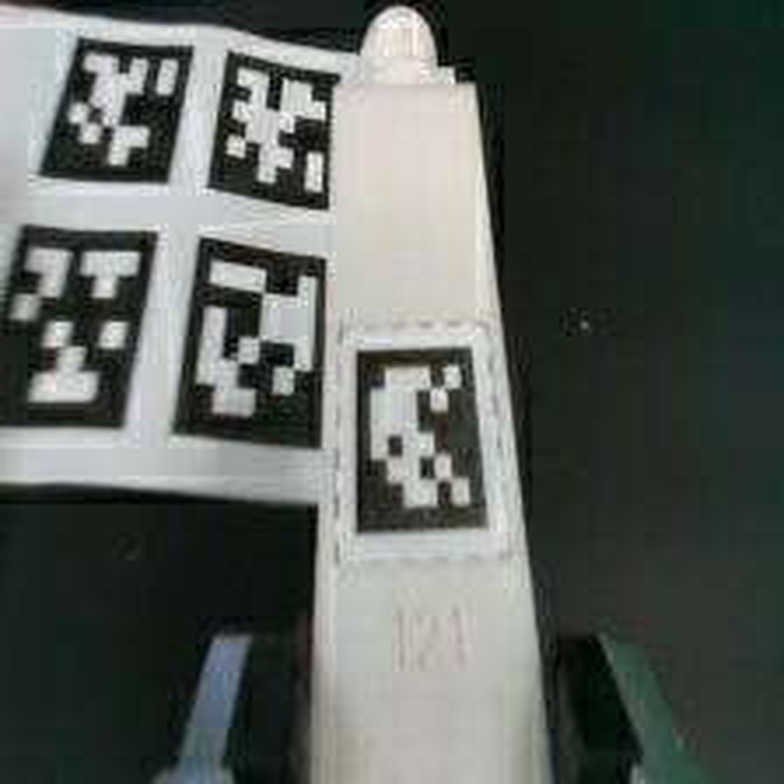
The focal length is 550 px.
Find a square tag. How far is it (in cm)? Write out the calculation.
Pixel: (120, 103)
Edge pixels: (62, 101), (175, 122)
Size in pixels = √((175 − 62)² + (122 − 101)²) = 115 px
Real size ≈ 4.4 cm
Depth = focal length × real size / size in pixels = 550 × 4.4 / 115 = 21.0 cm
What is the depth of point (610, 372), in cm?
20.4
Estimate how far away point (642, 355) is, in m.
0.209
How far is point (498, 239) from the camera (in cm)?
22.1
